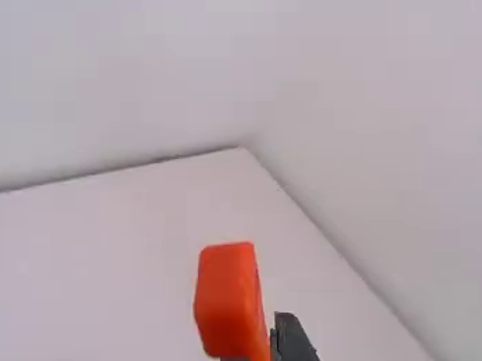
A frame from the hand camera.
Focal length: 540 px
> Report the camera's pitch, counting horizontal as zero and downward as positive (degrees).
30
